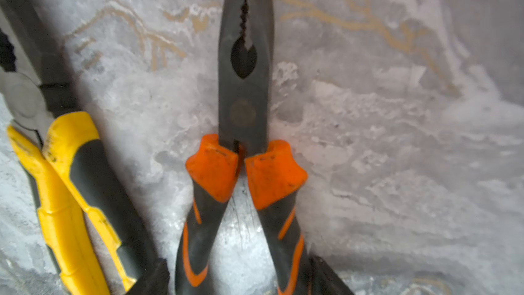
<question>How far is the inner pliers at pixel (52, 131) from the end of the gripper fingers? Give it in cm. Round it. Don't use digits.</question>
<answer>Nine centimetres.</answer>
